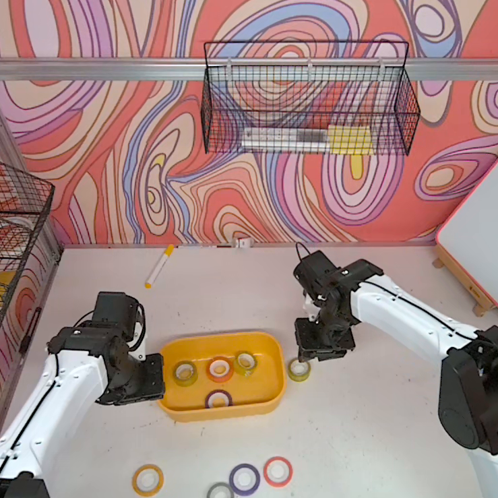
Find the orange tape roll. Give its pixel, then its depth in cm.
(148, 480), 86.8 cm
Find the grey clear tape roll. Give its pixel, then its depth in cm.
(220, 496), 84.5 cm
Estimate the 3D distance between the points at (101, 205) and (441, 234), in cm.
80.4
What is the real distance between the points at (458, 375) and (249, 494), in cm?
46.1
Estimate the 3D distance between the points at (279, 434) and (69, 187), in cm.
72.6
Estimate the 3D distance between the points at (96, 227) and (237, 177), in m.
0.383
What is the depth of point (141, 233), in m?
1.234
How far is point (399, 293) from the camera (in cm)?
66.8
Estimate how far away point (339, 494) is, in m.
0.848
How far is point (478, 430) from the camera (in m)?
0.567
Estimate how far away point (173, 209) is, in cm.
118.4
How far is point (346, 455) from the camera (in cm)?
89.4
